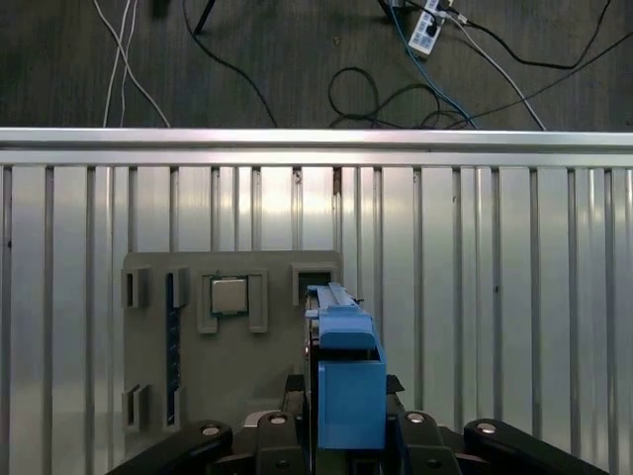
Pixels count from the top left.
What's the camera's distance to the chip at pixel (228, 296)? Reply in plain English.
The range from the camera to the chip at pixel (228, 296) is 36.3 cm.
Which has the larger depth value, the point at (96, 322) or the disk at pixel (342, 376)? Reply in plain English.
Between the point at (96, 322) and the disk at pixel (342, 376), the one lying at greater depth is the point at (96, 322).
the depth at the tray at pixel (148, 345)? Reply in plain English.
The picture puts the tray at pixel (148, 345) at a depth of 36.8 cm.
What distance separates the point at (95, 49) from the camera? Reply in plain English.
The distance between the lens and the point at (95, 49) is 122.6 cm.
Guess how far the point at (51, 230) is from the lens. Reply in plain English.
From where the picture was taken, the point at (51, 230) is about 37.9 cm away.
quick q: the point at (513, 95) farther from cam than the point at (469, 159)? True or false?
true
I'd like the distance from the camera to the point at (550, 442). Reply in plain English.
The point at (550, 442) lies at roughly 39.1 cm from the camera.
